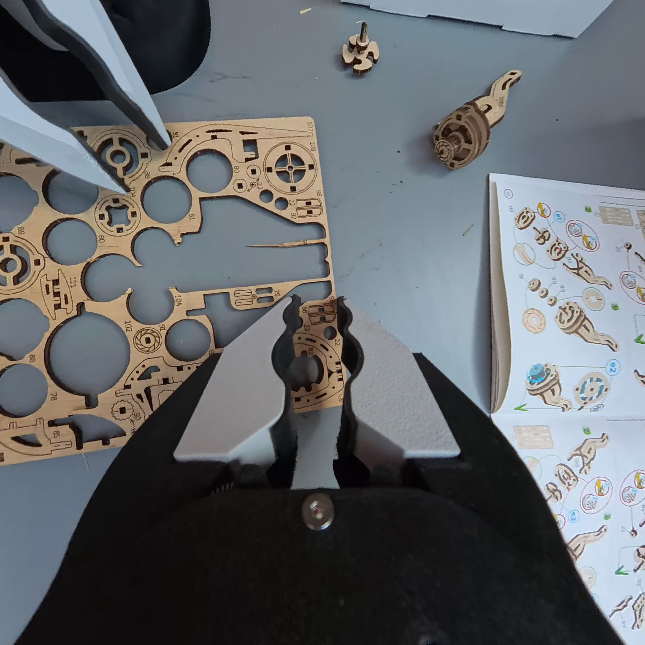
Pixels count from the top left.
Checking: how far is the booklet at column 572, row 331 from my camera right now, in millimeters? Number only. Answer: 159
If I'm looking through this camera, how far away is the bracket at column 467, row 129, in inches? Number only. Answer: 5.8
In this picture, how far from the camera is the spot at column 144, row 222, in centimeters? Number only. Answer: 14.5
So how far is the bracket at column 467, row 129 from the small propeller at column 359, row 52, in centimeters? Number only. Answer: 8.0
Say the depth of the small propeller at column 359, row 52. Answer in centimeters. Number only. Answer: 16.0
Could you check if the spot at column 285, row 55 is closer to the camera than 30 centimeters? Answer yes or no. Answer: yes
